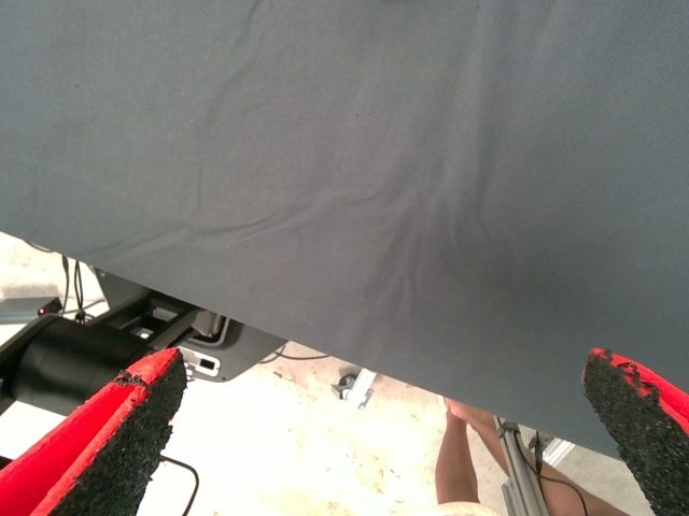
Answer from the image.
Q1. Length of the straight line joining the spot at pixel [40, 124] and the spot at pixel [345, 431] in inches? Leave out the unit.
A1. 54.6

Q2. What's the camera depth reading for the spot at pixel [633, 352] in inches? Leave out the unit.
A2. 11.8

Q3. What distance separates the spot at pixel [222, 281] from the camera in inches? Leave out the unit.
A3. 12.5

